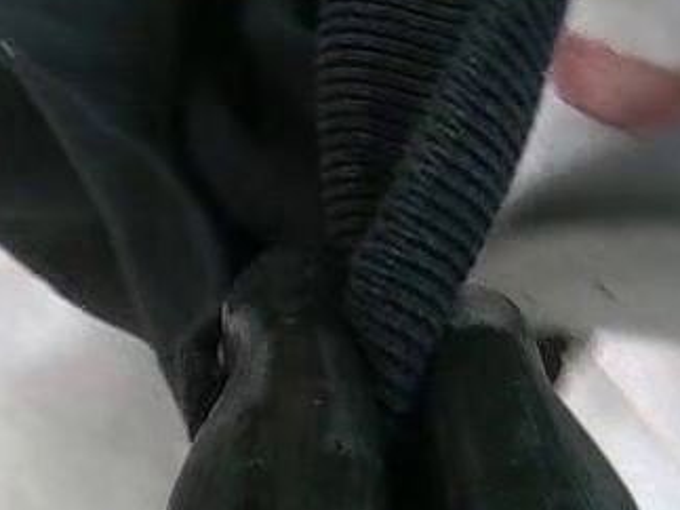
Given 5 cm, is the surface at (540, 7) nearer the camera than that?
No
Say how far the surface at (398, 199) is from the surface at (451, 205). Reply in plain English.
It comes to 0.4 cm.
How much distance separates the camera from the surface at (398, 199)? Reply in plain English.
7.1 cm from the camera.
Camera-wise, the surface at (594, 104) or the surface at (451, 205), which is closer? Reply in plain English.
The surface at (451, 205) is nearer.
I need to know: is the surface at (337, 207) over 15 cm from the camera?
No
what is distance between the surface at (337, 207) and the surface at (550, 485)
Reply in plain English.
Estimated: 3.1 cm.
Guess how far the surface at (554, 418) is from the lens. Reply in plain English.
Roughly 6.6 cm from the viewpoint.
